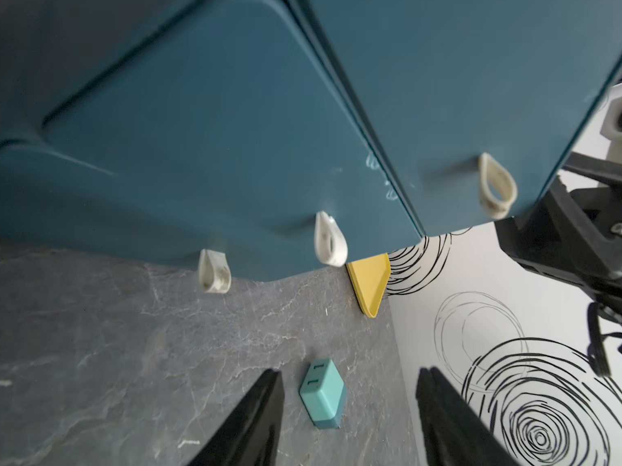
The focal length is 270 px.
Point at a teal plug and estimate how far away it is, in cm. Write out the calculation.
Position in the image: (323, 401)
Edge pixels: (303, 404), (344, 384)
Apparent size = sqrt((344 - 303)^2 + (404 - 384)^2) = 46 px
Actual size ≈ 4.6 cm
Depth = focal length * actual size / apparent size = 270 * 4.6 / 46 = 27.0 cm
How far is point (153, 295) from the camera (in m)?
0.16
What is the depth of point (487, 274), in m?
0.65
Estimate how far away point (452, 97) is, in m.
0.08
